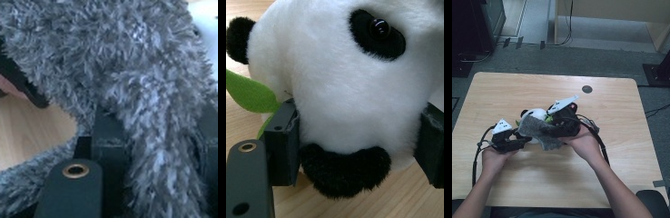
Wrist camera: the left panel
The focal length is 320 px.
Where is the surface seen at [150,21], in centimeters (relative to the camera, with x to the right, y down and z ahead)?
(1.1, -2.4, 8.7)

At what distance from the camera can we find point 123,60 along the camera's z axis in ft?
0.285

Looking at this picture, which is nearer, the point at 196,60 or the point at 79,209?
the point at 79,209

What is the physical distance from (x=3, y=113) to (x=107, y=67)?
230 millimetres

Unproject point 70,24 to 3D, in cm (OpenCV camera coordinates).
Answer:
(-1.1, -2.4, 9.3)

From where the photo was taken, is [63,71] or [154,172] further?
[63,71]

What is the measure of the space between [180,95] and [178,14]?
24mm

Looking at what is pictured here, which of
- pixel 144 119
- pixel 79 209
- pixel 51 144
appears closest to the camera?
pixel 79 209

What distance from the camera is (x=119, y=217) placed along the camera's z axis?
0.079 meters

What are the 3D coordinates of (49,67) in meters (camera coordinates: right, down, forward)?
(-0.018, -0.013, 0.099)

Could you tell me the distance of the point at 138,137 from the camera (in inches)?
3.12

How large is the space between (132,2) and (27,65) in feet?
0.128

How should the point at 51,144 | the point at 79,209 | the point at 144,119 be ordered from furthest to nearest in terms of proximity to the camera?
the point at 51,144 → the point at 144,119 → the point at 79,209

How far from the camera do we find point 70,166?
0.074 m

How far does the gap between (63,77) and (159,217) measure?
0.049 metres

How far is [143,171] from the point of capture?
76 mm

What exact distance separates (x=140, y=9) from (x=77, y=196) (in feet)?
0.172

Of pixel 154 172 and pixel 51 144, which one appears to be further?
pixel 51 144

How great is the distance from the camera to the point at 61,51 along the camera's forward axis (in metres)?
0.096

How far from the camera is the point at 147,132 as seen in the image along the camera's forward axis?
7.8 centimetres

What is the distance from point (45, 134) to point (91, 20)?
0.202m

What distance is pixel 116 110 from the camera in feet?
0.282

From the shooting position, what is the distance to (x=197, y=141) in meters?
0.078
